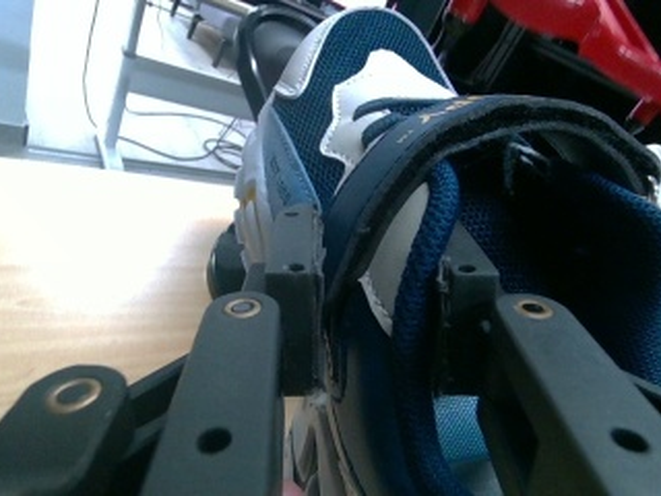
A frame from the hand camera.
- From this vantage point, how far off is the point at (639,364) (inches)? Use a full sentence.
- Seen from the camera, the point at (639,364) lies at a depth of 4.3 inches.
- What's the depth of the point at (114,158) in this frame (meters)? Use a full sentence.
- The point at (114,158) sits 1.669 meters from the camera.
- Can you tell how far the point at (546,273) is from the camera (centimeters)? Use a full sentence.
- In camera coordinates, the point at (546,273) has a depth of 14.0 centimeters.
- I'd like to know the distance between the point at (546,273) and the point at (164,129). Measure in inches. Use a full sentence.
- In the real scene, the point at (546,273) and the point at (164,129) are separated by 85.9 inches, point to point.
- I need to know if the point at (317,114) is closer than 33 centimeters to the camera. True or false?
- True.
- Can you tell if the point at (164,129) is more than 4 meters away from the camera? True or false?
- False.
